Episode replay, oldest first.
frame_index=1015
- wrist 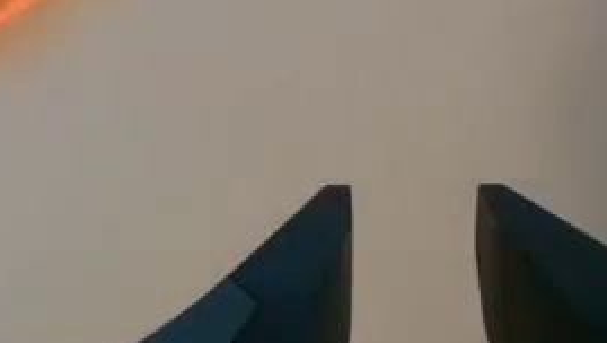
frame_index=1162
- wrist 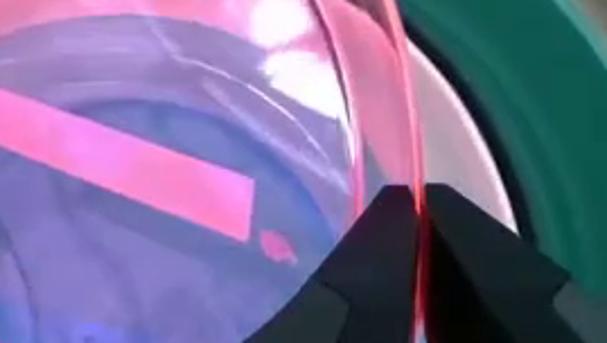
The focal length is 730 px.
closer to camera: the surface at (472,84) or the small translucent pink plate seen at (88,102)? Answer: The small translucent pink plate seen at (88,102).
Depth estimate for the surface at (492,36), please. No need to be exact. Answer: Roughly 8 in.
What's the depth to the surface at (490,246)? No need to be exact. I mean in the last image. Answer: Roughly 3 in.
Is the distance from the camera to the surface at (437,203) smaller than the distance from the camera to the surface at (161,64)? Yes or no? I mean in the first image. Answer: Yes.
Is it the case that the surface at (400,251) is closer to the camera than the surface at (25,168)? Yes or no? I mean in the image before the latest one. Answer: Yes.
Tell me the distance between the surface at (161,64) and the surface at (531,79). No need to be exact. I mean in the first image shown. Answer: Roughly 6 in.
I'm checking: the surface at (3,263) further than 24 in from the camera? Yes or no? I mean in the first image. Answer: No.
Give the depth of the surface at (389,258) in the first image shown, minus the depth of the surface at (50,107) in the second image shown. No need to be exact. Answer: 4 in.
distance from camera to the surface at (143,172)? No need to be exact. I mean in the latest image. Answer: Roughly 6 in.
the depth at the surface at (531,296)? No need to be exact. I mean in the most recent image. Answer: Roughly 3 in.
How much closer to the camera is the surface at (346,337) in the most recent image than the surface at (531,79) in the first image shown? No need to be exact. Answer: 8 in.
